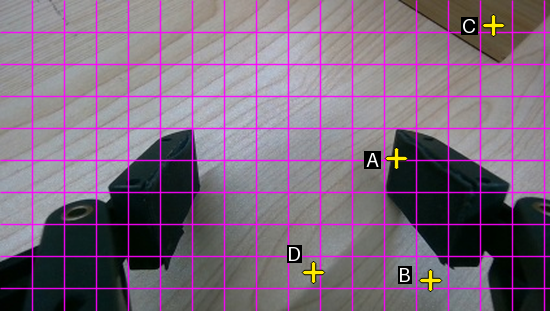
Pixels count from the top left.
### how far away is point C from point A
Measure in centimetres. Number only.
9

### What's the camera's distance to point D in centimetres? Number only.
9

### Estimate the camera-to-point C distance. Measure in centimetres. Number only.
12

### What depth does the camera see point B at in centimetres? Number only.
9

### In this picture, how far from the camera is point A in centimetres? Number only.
8

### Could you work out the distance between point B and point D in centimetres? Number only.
4

